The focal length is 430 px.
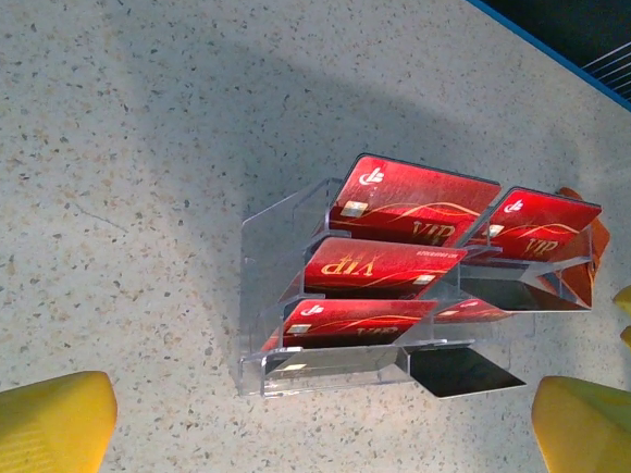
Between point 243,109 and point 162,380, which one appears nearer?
point 162,380

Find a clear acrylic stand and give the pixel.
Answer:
(255, 308)

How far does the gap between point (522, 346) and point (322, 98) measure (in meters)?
0.272

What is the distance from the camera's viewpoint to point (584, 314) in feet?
1.394

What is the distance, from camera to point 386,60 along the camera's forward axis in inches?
13.49

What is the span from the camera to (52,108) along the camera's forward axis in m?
0.216

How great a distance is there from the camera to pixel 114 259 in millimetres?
218

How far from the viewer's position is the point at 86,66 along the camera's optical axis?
0.745 ft

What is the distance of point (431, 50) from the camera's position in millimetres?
372

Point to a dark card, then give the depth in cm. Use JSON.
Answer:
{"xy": [465, 371], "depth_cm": 28.6}

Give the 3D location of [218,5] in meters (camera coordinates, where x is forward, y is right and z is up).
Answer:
(0.274, -0.063, 0.149)

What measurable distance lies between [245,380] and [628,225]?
1.643ft

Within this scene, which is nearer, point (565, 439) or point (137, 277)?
point (565, 439)

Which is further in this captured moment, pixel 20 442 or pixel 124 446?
pixel 124 446

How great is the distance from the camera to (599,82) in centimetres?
55.2

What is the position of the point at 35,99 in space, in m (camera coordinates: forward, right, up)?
(0.212, -0.141, 0.069)

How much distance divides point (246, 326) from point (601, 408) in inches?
7.54

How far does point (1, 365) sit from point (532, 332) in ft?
1.261

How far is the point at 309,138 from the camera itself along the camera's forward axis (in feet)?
0.958
